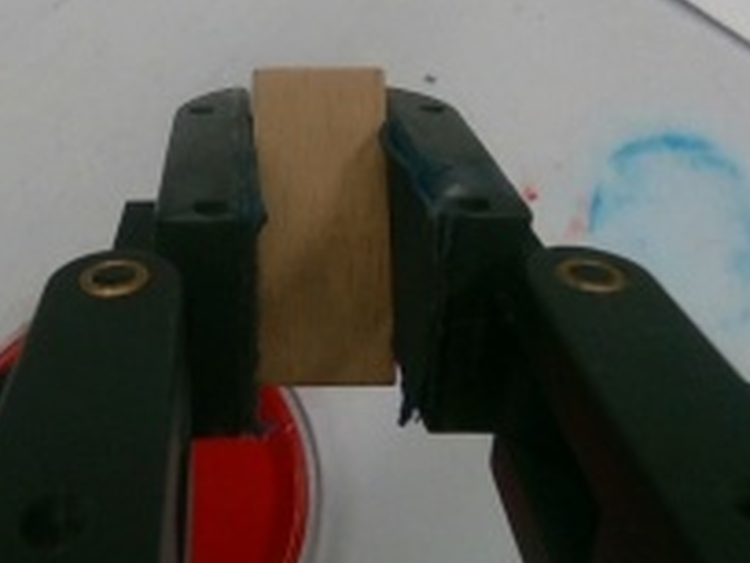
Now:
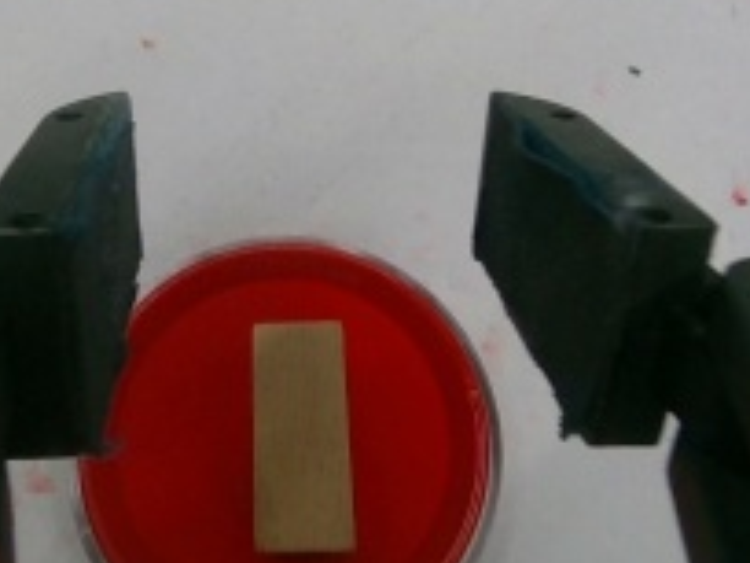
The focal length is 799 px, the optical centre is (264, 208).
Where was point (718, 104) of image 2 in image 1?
[507, 104]
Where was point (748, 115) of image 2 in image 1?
[534, 111]
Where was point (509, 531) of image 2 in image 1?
[340, 540]
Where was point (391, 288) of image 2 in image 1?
hidden
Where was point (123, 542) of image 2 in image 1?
out of view
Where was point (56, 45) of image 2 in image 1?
out of view
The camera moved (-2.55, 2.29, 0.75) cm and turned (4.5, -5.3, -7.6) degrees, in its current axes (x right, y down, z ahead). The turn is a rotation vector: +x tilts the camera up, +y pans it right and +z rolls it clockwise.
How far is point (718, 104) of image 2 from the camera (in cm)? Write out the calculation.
In image 1: (507, 104)
Lens distortion: small
Without the rotation = (507, 104) rotated by (-4.5, 5.3, 7.6) degrees = (596, 204)
Shift in x = 596 − 718 = -122 px
Pixels from centre = 596 − 264 = 332 px
Depth = (focal length × move right − pixels from centre × move ahead) / shift = (799 × (-2.55) − 332 × 0.75) / (-122) = (-2037.45 − 249) / (-122) = -2286.45 / (-122) = 18.7 cm
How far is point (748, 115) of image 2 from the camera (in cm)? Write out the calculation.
In image 1: (534, 111)
Lens distortion: small
Without the rotation = (534, 111) rotated by (-4.5, 5.3, 7.6) degrees = (624, 214)
Shift in x = 624 − 748 = -124 px
Pixels from centre = 624 − 264 = 360 px
Depth = (focal length × move right − pixels from centre × move ahead) / shift = (799 × (-2.55) − 360 × 0.75) / (-124) = (-2037.45 − 270) / (-124) = -2307.45 / (-124) = 18.6 cm
